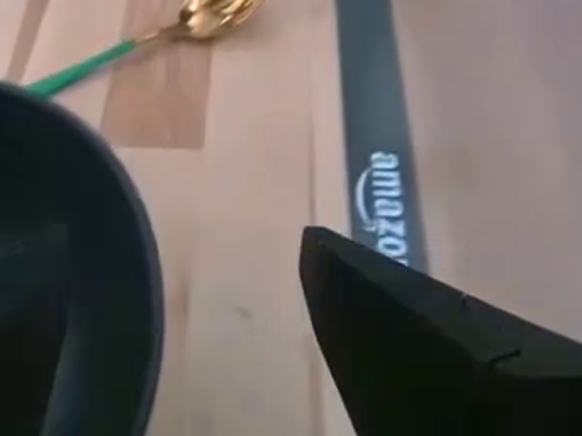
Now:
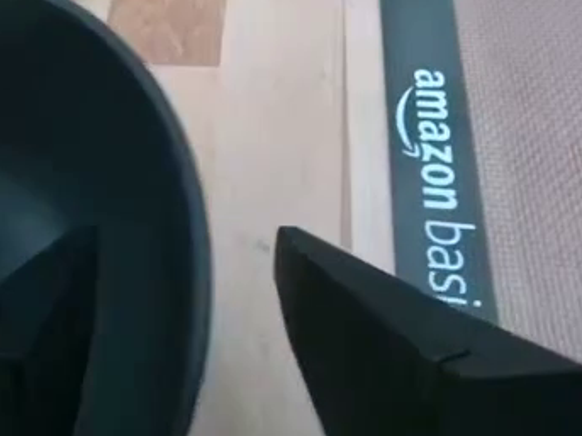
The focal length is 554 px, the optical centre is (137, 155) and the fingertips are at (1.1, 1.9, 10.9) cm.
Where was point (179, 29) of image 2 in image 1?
[167, 115]
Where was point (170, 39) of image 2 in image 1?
[159, 125]
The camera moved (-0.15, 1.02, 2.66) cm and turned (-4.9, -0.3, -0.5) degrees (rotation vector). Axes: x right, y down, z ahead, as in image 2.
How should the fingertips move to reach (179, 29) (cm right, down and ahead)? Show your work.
In image 1: (167, 115)
Lens distortion: small
With the camera's turn undone = (167, 115) rotated by (4.9, 0.3, 0.5) degrees = (171, 67)
Disparity in y = 67 - 29 = 38 px
Pixels from centre = 67 - 155 = -88 px
Depth = (focal length × move down - pixels from centre × move ahead) / disparity = (554 × 1.02 - (-88) × 2.66) / 38 = (565.08 - (-234.08)) / 38 = 799.16 / 38 = 21.0 cm
Right of the camera = (x - centre x) × depth / focal length = (179 - 137) × 21.0 / 554 = 1.6 cm
Down from the camera = (y - centre y) × depth / focal length = (29 - 155) × 21.0 / 554 = -4.8 cm
From the fingertips = (right, down, depth) - fingertips = (1.6, -4.8, 21.0) - (1.1, 1.9, 10.9) = (0.5, -6.7, 10.1) cm
If I closed now, would that point be between the fingertips? no
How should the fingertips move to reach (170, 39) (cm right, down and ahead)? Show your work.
In image 1: (159, 125)
Lens distortion: small
With the camera's turn undone = (159, 125) rotated by (4.9, 0.3, 0.5) degrees = (163, 77)
Disparity in y = 77 - 39 = 38 px
Pixels from centre = 77 - 155 = -78 px
Depth = (focal length × move down - pixels from centre × move ahead) / disparity = (554 × 1.02 - (-78) × 2.66) / 38 = (565.08 - (-207.48)) / 38 = 772.56 / 38 = 20.3 cm
Right of the camera = (x - centre x) × depth / focal length = (170 - 137) × 20.3 / 554 = 1.2 cm
Down from the camera = (y - centre y) × depth / focal length = (39 - 155) × 20.3 / 554 = -4.3 cm
From the fingertips = (right, down, depth) - fingertips = (1.2, -4.3, 20.3) - (1.1, 1.9, 10.9) = (0.1, -6.2, 9.4) cm
If I closed now, would that point be between the fingertips? no
